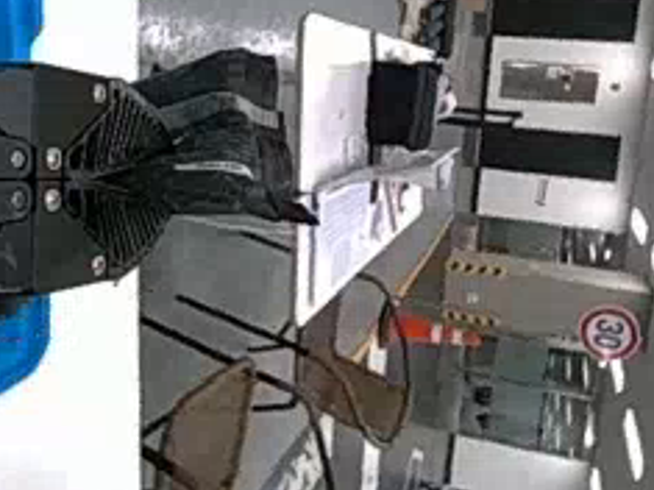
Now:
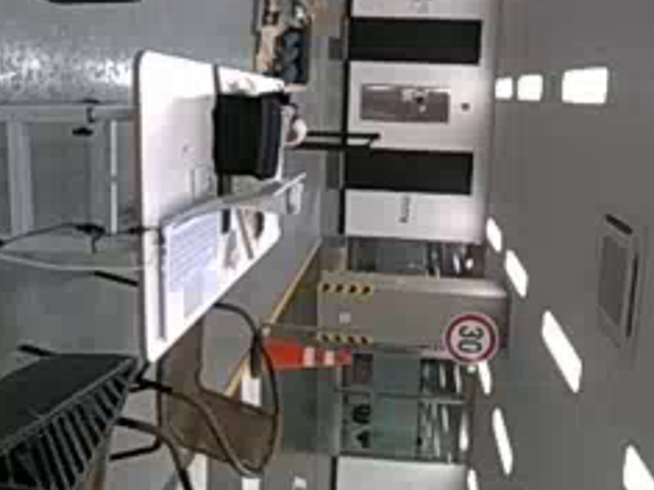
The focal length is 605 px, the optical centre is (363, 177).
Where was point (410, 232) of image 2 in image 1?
[545, 216]
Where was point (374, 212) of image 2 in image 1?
[509, 193]
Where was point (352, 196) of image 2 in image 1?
[487, 175]
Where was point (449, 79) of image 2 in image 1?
[599, 57]
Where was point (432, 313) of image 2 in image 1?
[567, 302]
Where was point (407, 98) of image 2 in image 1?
[552, 76]
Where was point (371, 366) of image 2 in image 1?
[495, 349]
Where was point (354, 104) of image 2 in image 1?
[495, 81]
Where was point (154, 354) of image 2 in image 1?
[303, 317]
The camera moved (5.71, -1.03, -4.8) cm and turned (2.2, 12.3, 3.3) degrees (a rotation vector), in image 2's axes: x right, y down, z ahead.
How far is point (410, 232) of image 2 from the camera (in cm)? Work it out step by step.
In image 1: (545, 216)
Lens distortion: small
Corrected for the turn = (545, 216) rotated by (-2.2, -12.3, -3.3) degrees = (413, 231)
Shift in x = 413 - 410 = 3 px, too small to triangulate
Estimated depth ≈ 981.0 cm
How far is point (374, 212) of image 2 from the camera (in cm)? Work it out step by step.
In image 1: (509, 193)
Lens distortion: small
Corrected for the turn = (509, 193) rotated by (-2.2, -12.3, -3.3) degrees = (378, 211)
Shift in x = 378 - 374 = 4 px, too small to triangulate
Estimated depth ≈ 980.0 cm
